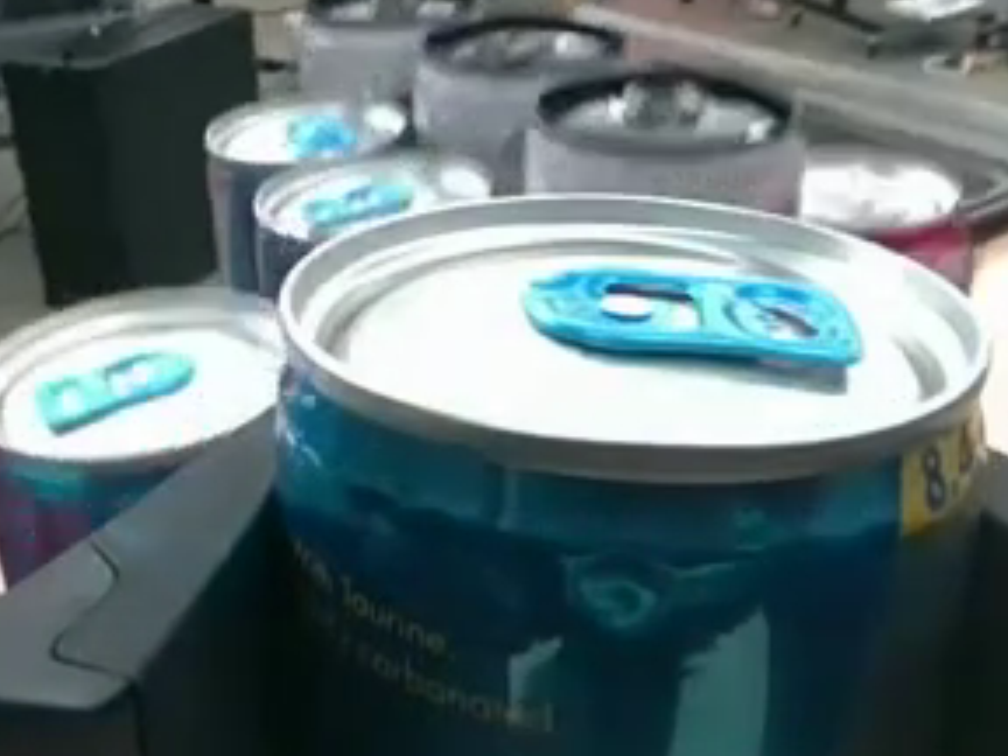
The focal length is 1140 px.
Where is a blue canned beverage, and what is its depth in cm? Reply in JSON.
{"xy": [635, 456], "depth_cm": 6.5}
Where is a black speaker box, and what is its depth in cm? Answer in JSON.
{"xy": [113, 106], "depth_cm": 226.7}
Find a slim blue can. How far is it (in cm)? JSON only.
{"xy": [127, 383], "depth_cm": 17.7}
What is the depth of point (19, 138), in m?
2.328
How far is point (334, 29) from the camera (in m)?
0.314
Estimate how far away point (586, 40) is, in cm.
28.9
